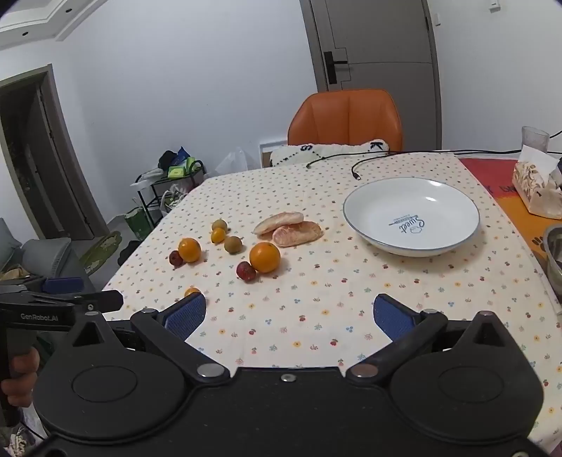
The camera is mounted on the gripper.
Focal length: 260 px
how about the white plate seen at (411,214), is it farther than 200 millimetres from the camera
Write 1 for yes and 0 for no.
1

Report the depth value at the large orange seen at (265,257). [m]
Its depth is about 0.337 metres.

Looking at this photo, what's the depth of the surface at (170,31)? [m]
The surface at (170,31) sits about 1.443 metres away.

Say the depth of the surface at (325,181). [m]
Close to 0.574 metres.

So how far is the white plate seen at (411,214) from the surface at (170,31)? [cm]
Around 217.7 centimetres.

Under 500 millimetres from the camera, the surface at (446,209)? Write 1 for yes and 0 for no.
1

